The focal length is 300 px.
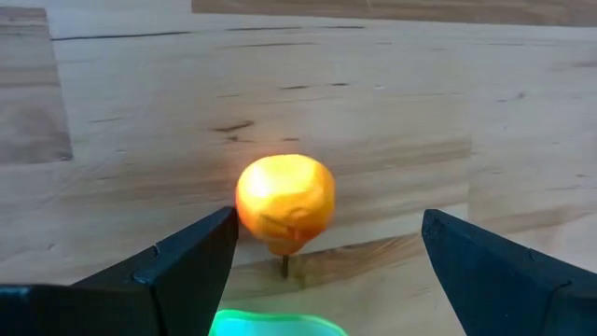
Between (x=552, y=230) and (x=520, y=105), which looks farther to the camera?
(x=552, y=230)

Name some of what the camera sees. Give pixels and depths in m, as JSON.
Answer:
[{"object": "small orange fruit", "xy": [284, 205], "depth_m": 0.086}]

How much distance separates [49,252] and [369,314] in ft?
0.39

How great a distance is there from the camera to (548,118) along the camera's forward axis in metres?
0.14

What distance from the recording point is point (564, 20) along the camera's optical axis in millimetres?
136

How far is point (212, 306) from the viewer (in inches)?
3.35

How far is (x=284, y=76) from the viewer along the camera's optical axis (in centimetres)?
10.4

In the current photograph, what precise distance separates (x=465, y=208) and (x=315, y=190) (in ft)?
0.29

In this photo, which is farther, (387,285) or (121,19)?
(387,285)

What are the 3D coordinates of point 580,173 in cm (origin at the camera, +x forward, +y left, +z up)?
(15.6, -14.6, -0.1)

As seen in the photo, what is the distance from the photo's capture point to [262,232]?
0.09 metres

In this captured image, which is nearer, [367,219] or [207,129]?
[207,129]

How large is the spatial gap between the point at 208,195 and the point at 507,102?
134 millimetres

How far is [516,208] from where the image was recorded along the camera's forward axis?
0.481 ft

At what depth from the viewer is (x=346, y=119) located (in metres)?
0.11

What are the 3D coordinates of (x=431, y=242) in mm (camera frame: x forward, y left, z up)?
(97, -42, -23)

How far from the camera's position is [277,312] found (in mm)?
118

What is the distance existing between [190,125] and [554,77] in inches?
6.42
